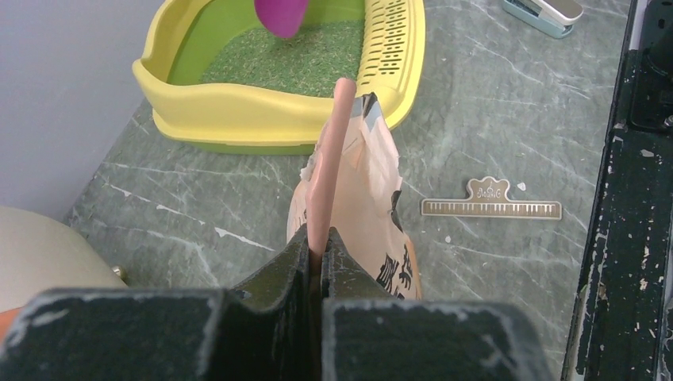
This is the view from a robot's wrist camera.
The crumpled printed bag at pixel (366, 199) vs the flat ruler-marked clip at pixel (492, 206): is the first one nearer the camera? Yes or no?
yes
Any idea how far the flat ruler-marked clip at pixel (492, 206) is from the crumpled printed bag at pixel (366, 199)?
27.5 cm
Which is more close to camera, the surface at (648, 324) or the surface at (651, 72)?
the surface at (648, 324)
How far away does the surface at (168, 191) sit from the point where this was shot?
52.2 cm
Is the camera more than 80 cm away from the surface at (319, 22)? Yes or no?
no
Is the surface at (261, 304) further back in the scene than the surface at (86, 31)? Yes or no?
no
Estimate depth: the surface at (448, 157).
43.4 cm
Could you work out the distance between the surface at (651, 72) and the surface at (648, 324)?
29.3 cm
